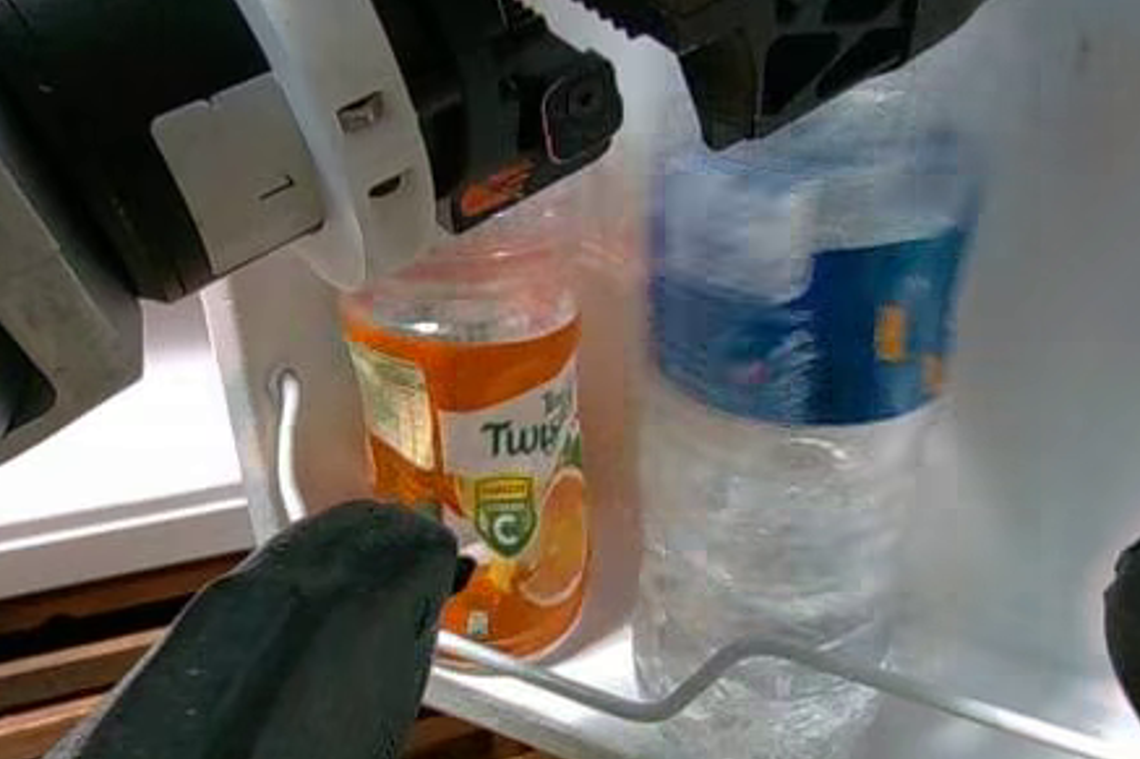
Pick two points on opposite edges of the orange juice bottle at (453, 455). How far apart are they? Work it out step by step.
True size ≈ 5.0 cm
Edge pixels: (370, 460), (579, 449)
Size in the image = √((579 − 370)² + (460 − 449)²) = 209 px
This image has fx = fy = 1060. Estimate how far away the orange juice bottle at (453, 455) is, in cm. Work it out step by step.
Distance = focal length × true size ÷ size in the image = 1060 × 5.0 ÷ 209 = 25.4 cm
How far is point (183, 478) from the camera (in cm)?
36.9
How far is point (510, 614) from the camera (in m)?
0.265
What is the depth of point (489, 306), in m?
0.226
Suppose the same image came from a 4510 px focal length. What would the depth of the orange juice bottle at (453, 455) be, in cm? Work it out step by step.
Distance = focal length × true size ÷ size in the image = 4510 × 5.0 ÷ 209 = 107.9 cm
